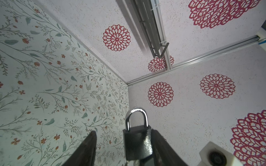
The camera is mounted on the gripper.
### Relative to the gripper's current aim, how far over and up or down is the raised padlock near (x=137, y=142)? I need it in centimeters.
1.4 cm to the right and 1.0 cm down

